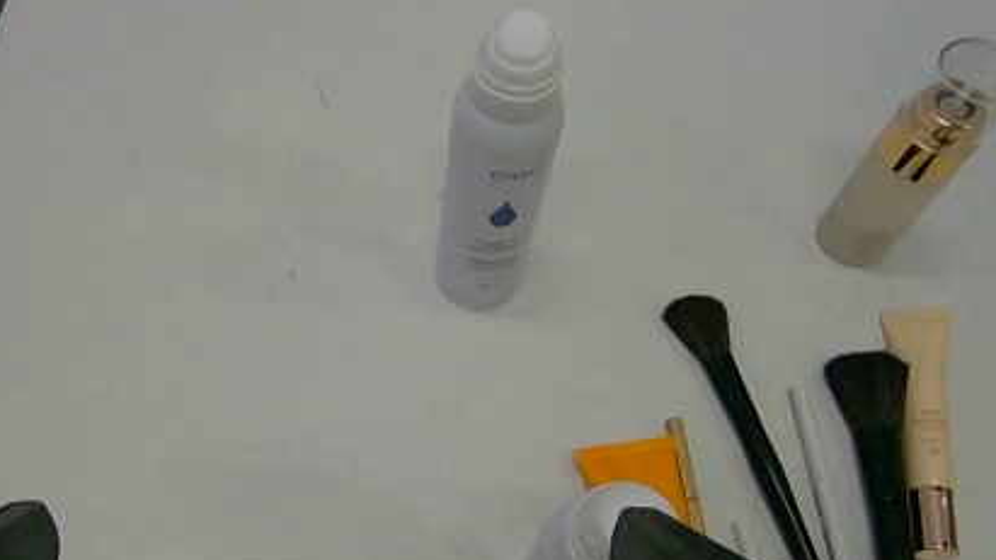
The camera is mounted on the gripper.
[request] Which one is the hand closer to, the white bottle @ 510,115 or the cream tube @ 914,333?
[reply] the white bottle
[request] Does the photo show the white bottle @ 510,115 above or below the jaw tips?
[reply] above
